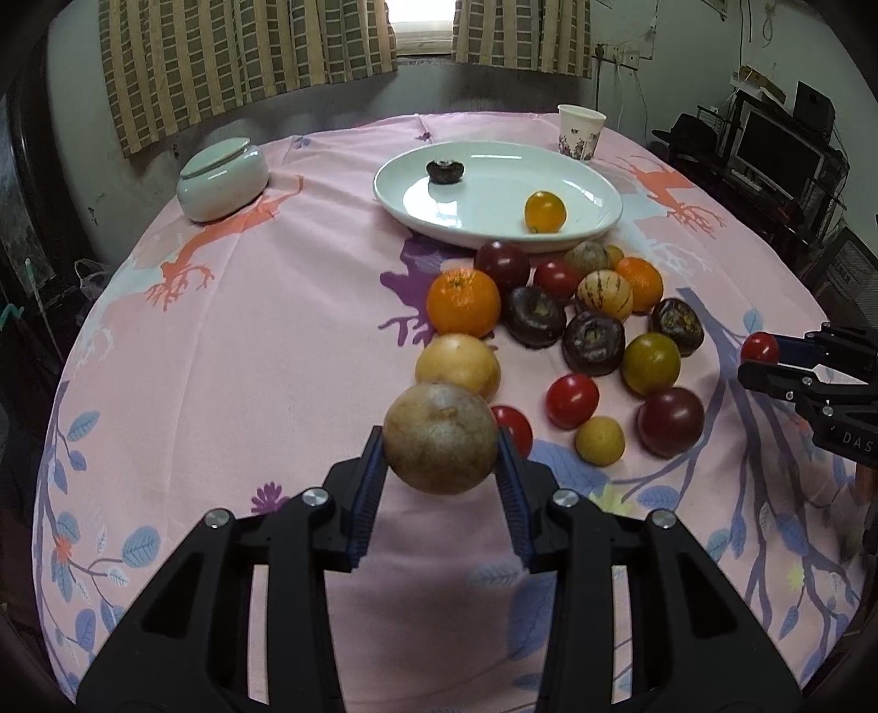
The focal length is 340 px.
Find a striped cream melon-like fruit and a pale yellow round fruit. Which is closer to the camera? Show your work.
Striped cream melon-like fruit: at (603, 295), depth ≈ 19.7 cm
Pale yellow round fruit: at (458, 365), depth ≈ 17.2 cm
Compare the depths: 17.2 < 19.7
Answer: pale yellow round fruit
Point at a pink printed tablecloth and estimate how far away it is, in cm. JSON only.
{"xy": [247, 356], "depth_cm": 21.1}
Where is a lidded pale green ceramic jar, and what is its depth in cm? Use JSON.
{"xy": [222, 178], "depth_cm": 31.8}
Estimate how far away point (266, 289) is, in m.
0.253
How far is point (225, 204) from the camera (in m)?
0.341
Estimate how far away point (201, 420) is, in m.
0.178
